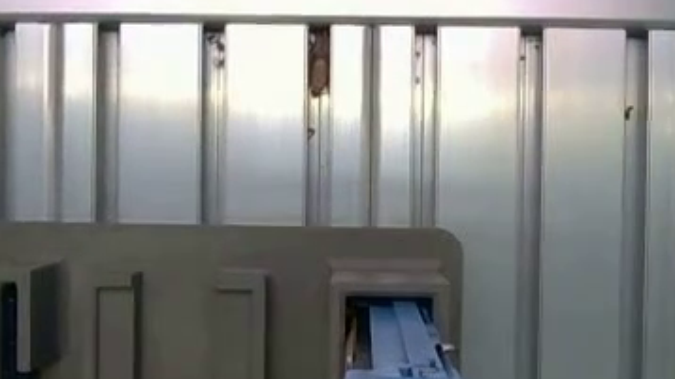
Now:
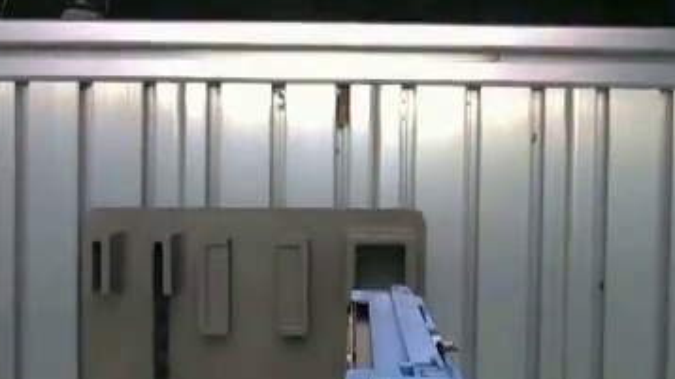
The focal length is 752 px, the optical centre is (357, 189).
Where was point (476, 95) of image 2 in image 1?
[535, 43]
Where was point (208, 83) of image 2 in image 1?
[99, 25]
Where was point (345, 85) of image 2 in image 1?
[323, 27]
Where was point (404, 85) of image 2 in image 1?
[419, 27]
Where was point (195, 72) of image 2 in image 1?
[76, 5]
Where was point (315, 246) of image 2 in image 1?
[278, 291]
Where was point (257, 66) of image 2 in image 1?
out of view
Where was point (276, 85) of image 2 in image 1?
[209, 27]
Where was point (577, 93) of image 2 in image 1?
out of view
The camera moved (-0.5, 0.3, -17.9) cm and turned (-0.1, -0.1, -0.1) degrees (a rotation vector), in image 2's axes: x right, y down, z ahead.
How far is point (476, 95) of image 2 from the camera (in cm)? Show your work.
Match in image 1: (535, 43)
Lens distortion: small
Corrected for the turn = (535, 43) rotated by (0.1, 0.1, 0.1) degrees = (537, 42)
Parallax in x = 537 - 476 = 61 px
Pixels from centre = 537 - 357 = 180 px
Depth = (focal length * move right - pixels from centre * move ahead) / parallax = (752 * (-0.5) - 180 * (-17.9)) / 61 = (-376 - (-3222)) / 61 = 2846 / 61 = 46.7 cm
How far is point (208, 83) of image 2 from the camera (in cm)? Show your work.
Match in image 1: (99, 25)
Lens distortion: small
Corrected for the turn = (99, 25) rotated by (0.1, 0.1, 0.1) degrees = (101, 23)
Parallax in x = 101 - 208 = -107 px
Pixels from centre = 101 - 357 = -256 px
Depth = (focal length * move right - pixels from centre * move ahead) / parallax = (752 * (-0.5) - (-256) * (-17.9)) / (-107) = (-376 - 4582.4) / (-107) = -4958.4 / (-107) = 46.3 cm
